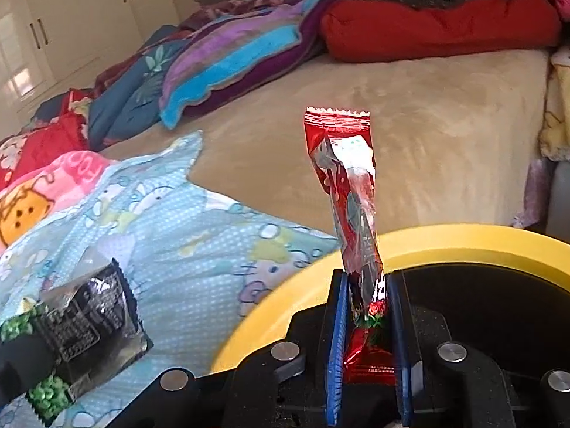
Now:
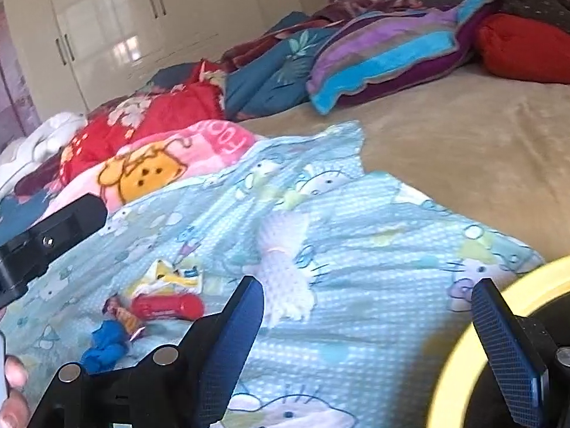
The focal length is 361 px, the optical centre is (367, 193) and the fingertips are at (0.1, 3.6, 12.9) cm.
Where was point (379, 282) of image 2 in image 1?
[182, 293]
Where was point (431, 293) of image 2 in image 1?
[223, 300]
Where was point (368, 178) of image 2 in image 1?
[178, 190]
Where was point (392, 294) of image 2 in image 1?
[190, 304]
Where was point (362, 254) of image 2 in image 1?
[170, 268]
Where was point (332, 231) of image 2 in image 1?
[152, 248]
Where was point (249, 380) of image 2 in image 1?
[84, 399]
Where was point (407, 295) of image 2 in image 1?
[201, 304]
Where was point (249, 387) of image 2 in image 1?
[84, 406]
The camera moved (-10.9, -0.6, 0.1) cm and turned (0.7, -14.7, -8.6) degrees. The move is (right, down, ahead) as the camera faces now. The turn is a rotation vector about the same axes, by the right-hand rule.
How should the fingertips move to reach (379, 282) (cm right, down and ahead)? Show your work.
In image 1: (182, 293)
Lens distortion: too large to triangulate
Estimated depth ≈ 30.6 cm
Right of the camera ≈ 1.1 cm
Down from the camera ≈ 7.7 cm
Offset = (right, down, depth) - fingertips = (1.1, 7.7, 30.6) - (0.1, 3.6, 12.9) = (1.0, 4.1, 17.7) cm
If I closed now, would that point be between the fingertips? no
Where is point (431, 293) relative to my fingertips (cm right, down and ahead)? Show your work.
In image 1: (223, 300)
Lens distortion: too large to triangulate
Estimated depth ≈ 28.3 cm
Right of the camera ≈ 5.2 cm
Down from the camera ≈ 8.2 cm
Offset = (right, down, depth) - fingertips = (5.2, 8.2, 28.3) - (0.1, 3.6, 12.9) = (5.1, 4.6, 15.4) cm
If I closed now, would that point be between the fingertips? no
